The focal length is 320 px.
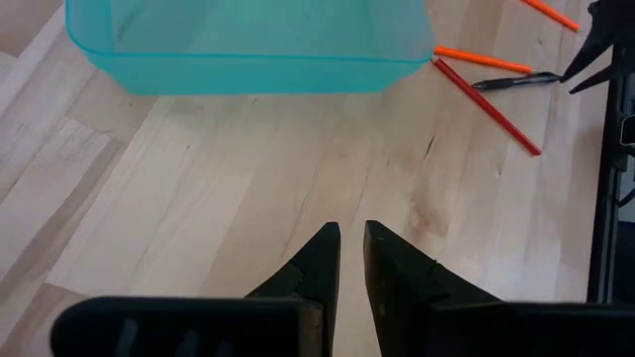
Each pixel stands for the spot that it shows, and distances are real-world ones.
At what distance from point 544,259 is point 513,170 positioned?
0.100 m

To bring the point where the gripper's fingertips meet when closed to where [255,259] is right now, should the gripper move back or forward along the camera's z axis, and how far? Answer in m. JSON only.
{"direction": "forward", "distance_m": 0.147}

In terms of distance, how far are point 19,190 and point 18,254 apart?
1.72 inches

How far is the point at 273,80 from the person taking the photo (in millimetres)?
259

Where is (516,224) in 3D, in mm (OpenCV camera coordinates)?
(208, 46, 339)

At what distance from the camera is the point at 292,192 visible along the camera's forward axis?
0.276m

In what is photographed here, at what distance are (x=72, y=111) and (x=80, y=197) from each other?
0.218 feet

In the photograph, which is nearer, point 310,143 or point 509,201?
point 310,143

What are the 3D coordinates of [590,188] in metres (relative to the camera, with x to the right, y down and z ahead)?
(0.327, 0.009, 0.384)

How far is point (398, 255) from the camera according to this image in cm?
7.9

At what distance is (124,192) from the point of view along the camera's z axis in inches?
9.41

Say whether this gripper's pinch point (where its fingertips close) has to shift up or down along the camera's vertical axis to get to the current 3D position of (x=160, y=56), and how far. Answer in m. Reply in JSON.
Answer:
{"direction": "up", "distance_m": 0.097}

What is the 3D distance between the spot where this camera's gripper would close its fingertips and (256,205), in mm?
168

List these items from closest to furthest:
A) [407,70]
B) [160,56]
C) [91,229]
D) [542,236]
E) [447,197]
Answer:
[160,56] → [91,229] → [407,70] → [447,197] → [542,236]

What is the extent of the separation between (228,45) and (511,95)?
321 millimetres

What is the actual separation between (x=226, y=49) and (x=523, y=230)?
350mm

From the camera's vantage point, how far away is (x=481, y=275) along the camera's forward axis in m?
0.314

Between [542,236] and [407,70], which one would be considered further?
[542,236]

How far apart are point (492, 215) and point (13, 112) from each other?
1.386ft

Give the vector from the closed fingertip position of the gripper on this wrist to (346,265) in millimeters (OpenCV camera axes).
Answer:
(13, 53, 168)

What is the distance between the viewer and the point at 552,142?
1.246 ft

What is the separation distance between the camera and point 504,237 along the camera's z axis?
0.331 metres

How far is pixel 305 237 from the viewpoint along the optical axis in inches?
10.69

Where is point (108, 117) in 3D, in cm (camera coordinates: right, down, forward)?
(-16.3, -5.0, 24.5)

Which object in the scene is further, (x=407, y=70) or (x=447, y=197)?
(x=447, y=197)

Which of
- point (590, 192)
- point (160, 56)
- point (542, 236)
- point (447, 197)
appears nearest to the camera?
point (160, 56)

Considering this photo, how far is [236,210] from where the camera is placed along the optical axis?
26.0cm
